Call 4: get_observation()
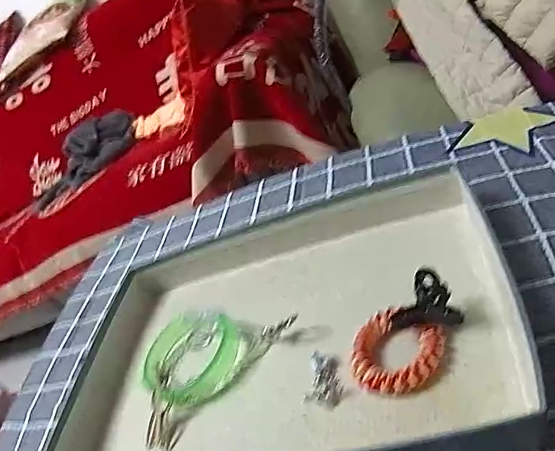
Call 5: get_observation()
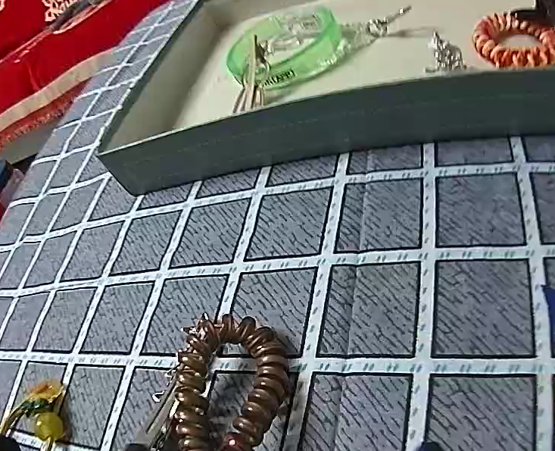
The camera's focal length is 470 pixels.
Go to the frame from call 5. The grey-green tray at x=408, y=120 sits 192 millimeters from the camera.
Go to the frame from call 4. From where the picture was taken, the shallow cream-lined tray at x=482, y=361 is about 215 millimeters away.
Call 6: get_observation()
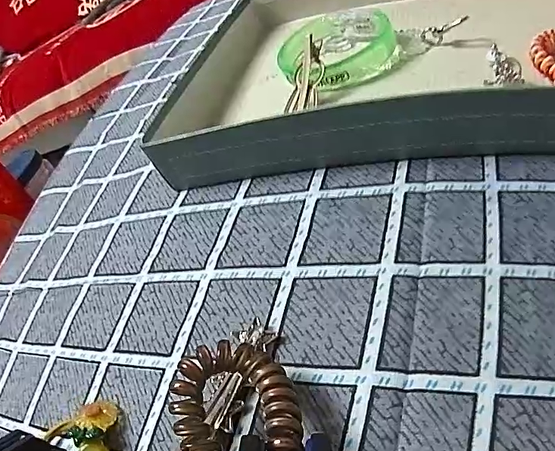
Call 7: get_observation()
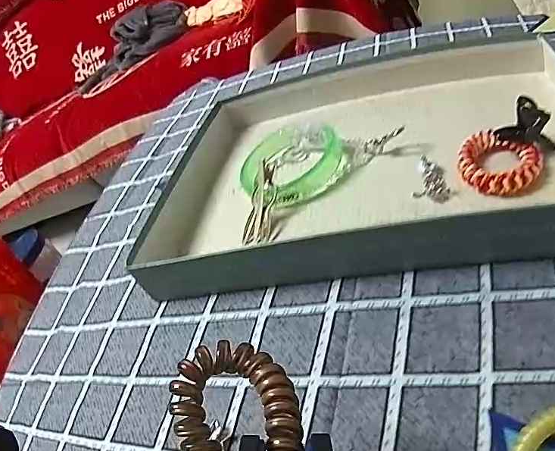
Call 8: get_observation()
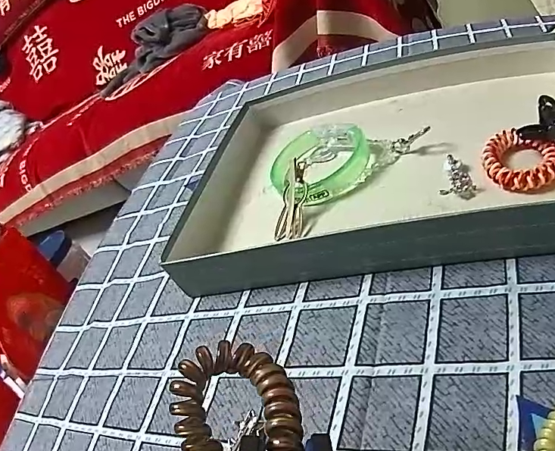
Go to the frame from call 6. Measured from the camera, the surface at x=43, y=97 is 1348 millimeters away.
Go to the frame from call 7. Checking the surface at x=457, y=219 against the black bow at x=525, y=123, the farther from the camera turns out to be the black bow at x=525, y=123.
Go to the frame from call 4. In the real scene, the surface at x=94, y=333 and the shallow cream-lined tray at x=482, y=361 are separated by 351 millimeters, point to point.
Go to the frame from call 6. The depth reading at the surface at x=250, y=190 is 231 millimeters.
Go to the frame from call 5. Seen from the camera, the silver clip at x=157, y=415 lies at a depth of 152 millimeters.
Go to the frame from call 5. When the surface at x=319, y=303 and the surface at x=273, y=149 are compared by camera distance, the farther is the surface at x=273, y=149.
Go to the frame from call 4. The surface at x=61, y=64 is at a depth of 1629 millimeters.
